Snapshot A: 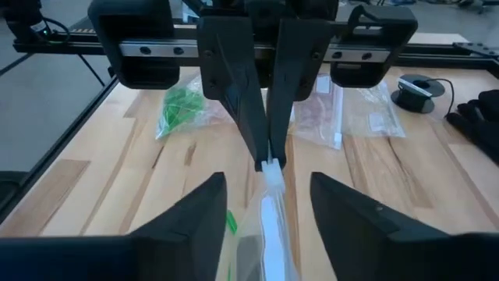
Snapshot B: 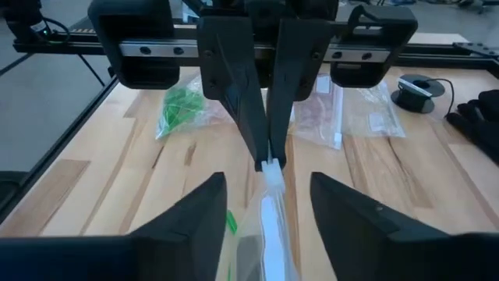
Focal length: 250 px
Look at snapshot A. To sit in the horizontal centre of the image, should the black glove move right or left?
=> left
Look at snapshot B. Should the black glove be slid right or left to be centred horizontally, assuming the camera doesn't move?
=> left
